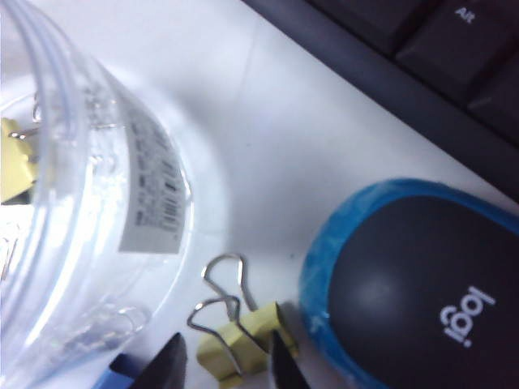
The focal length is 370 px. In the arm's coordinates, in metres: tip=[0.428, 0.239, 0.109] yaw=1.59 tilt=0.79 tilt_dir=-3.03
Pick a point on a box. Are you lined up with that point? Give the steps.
Box: pixel (74, 203)
Going straight down, the gripper lands at: (237, 330)
Offset right in the image ≈ -0.021 m
Offset up in the image ≈ 0.027 m
Image right, in the arm's axes = (cos(yaw), sin(yaw)) = (cos(1.59), sin(1.59)) = (-0.019, 1.000)
Image up, in the arm's axes = (-sin(yaw), cos(yaw)) = (-1.000, -0.019)
Move = offset right * image right + offset up * image up = -0.021 * (-0.019, 1.000) + 0.027 * (-1.000, -0.019) = (-0.027, -0.022) m
New position = tip + move = (0.428, 0.239) + (-0.027, -0.022) = (0.401, 0.217) m
Distance to move = sqrt((-0.027)^2 + (-0.022)^2) = 0.035 m
Lined up (within 0.02 m)? 0.035 >= 0.02, so no
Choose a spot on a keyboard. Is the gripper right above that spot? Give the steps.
Keyboard: pixel (422, 49)
Going straight down, the gripper lands at: (237, 330)
Offset right in the image ≈ 0.052 m
Offset up in the image ≈ 0.077 m
Image right, in the arm's axes = (cos(yaw), sin(yaw)) = (cos(1.59), sin(1.59)) = (-0.019, 1.000)
Image up, in the arm's axes = (-sin(yaw), cos(yaw)) = (-1.000, -0.019)
Move = offset right * image right + offset up * image up = 0.052 * (-0.019, 1.000) + 0.077 * (-1.000, -0.019) = (-0.078, 0.051) m
New position = tip + move = (0.428, 0.239) + (-0.078, 0.051) = (0.350, 0.290) m
Distance to move = sqrt((-0.078)^2 + 0.051^2) = 0.093 m
Lined up (within 0.02 m)? 0.093 >= 0.02, so no
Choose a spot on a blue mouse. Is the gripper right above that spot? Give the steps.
Blue mouse: pixel (413, 284)
Going straight down, the gripper lands at: (237, 330)
Offset right in the image ≈ 0.042 m
Offset up in the image ≈ 0.014 m
Image right, in the arm's axes = (cos(yaw), sin(yaw)) = (cos(1.59), sin(1.59)) = (-0.019, 1.000)
Image up, in the arm's axes = (-sin(yaw), cos(yaw)) = (-1.000, -0.019)
Move = offset right * image right + offset up * image up = 0.042 * (-0.019, 1.000) + 0.014 * (-1.000, -0.019) = (-0.015, 0.042) m
New position = tip + move = (0.428, 0.239) + (-0.015, 0.042) = (0.413, 0.281) m
Distance to move = sqrt((-0.015)^2 + 0.042^2) = 0.045 m
Lined up (within 0.02 m)? 0.045 >= 0.02, so no
